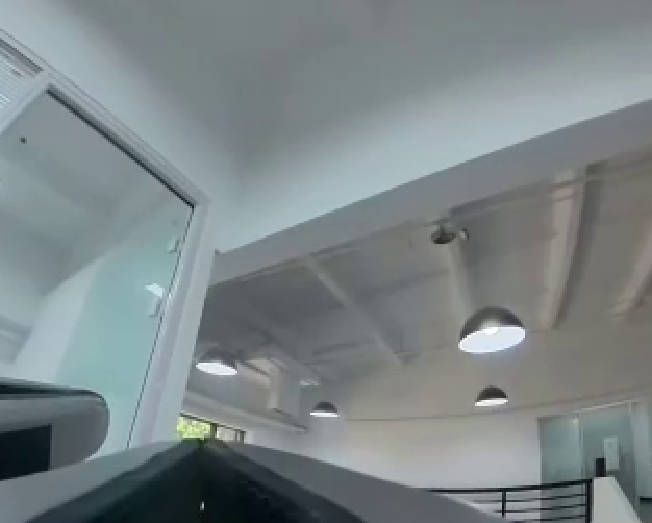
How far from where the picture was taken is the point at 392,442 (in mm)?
5053

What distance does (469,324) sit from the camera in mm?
2298

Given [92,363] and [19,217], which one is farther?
[19,217]

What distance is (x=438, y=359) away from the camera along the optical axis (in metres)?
5.403

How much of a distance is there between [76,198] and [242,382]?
3422 millimetres

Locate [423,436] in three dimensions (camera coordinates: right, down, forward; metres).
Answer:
(1.744, 2.794, 4.963)

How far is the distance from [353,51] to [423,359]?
4.883 metres

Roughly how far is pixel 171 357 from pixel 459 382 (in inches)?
204.38

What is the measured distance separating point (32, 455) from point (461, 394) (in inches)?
230.34

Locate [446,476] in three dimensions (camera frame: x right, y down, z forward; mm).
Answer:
(2127, 3297, 4588)

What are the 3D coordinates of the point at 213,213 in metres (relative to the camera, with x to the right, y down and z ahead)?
(-0.541, -0.244, 1.474)

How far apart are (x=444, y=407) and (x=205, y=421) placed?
3883 millimetres

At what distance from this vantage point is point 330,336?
501.7 centimetres

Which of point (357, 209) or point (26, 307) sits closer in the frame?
point (357, 209)

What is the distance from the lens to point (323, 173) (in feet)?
4.600

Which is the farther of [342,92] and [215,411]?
[215,411]

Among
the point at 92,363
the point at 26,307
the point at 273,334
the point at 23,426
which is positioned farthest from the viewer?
the point at 273,334

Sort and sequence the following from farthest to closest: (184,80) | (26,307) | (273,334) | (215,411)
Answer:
(273,334) > (215,411) > (26,307) > (184,80)

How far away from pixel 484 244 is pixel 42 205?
4988mm

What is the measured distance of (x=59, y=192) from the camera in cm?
228.1

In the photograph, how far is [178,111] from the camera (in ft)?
4.689

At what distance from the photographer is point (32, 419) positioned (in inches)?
2.59

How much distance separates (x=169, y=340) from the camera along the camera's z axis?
41.92 inches
